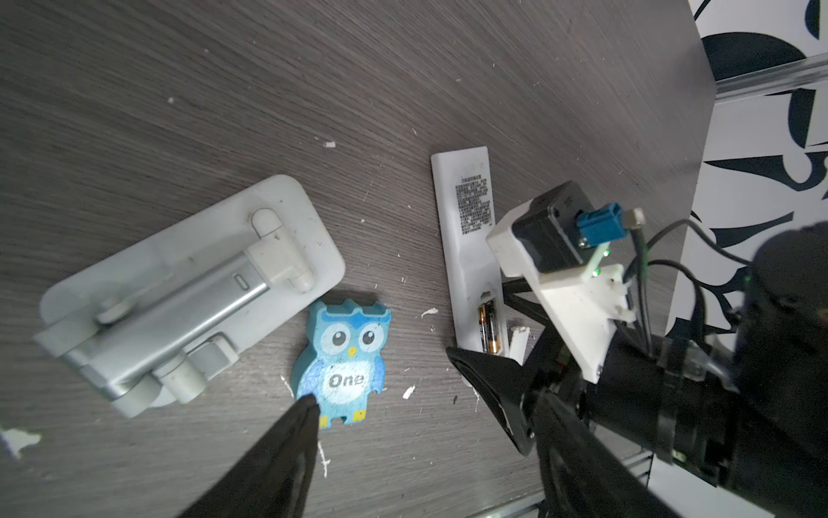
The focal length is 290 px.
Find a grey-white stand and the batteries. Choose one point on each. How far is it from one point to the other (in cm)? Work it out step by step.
Grey-white stand: at (188, 287), depth ≈ 12.6 cm
Batteries: at (487, 327), depth ≈ 24.0 cm
Difference in the image plane ≈ 16.2 cm
Depth difference = 24.0 - 12.6 = 11.4 cm
Total distance = √(difference in the image plane² + depth difference²) = √(16.2² + 11.4²) = 19.8 cm
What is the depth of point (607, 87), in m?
0.350
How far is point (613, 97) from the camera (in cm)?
36.0
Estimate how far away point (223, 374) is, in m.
0.156
